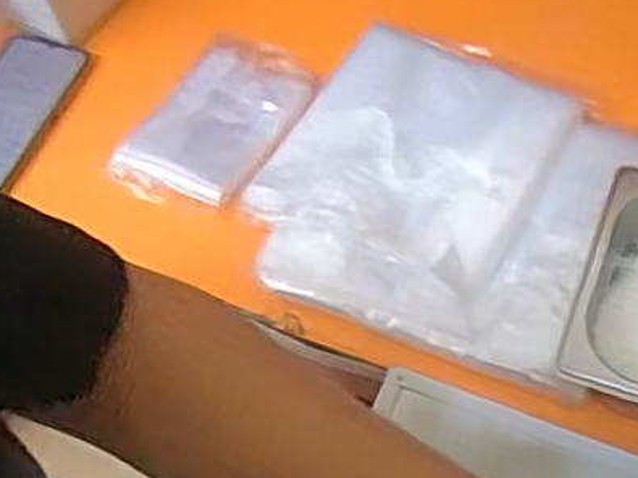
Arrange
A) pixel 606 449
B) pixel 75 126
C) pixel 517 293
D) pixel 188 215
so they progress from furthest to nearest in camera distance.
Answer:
1. pixel 75 126
2. pixel 188 215
3. pixel 517 293
4. pixel 606 449

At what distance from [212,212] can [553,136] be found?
283mm

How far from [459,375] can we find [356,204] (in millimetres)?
152

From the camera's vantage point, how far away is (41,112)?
894mm

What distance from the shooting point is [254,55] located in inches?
34.02

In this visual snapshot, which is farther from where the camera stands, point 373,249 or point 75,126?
point 75,126

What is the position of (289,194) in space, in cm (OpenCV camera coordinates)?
(-2.2, -3.5, 74.8)

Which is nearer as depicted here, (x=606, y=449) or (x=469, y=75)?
(x=606, y=449)

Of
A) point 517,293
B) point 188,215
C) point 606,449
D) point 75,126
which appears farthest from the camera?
point 75,126

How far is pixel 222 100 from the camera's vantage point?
0.833m

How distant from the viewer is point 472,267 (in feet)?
2.334

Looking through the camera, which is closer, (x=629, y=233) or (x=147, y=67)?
(x=629, y=233)

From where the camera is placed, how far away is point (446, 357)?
690 mm

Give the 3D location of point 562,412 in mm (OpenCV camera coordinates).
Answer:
(173, 124, 660)

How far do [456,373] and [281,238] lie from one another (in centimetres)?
17.0

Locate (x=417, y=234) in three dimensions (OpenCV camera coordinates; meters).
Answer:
(0.075, -0.003, 0.720)

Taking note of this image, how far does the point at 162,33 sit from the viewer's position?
1.014 meters

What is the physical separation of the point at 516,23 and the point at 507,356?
409mm

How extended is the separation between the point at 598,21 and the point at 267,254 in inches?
16.82

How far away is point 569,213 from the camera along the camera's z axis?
2.359 feet

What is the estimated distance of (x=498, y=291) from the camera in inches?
27.54

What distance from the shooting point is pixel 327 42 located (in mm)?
1006

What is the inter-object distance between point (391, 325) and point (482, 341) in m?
0.068
